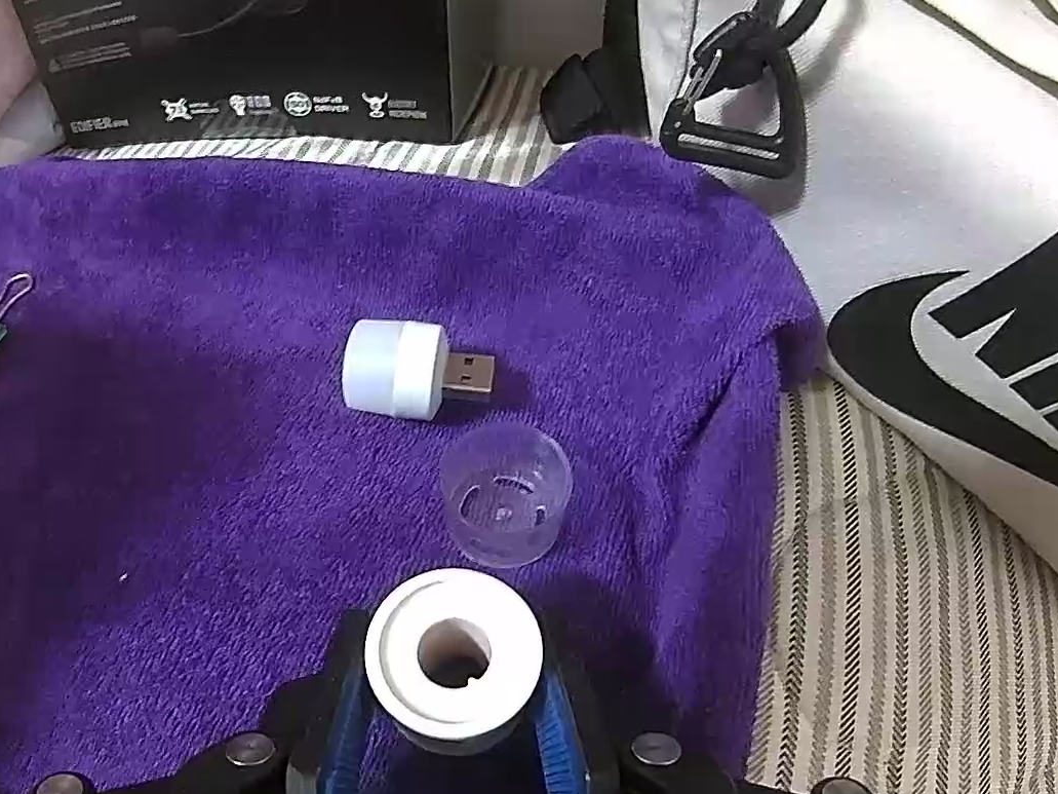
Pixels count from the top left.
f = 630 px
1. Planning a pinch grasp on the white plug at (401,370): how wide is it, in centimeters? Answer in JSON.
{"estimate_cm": 2.2}
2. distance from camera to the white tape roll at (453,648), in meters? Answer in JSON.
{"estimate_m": 0.106}
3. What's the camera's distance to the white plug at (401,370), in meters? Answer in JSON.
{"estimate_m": 0.140}
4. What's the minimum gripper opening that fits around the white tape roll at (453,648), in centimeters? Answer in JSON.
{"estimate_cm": 2.9}
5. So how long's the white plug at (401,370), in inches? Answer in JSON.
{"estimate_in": 1.4}
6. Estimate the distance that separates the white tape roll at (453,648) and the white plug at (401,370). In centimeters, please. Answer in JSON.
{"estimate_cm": 6.4}
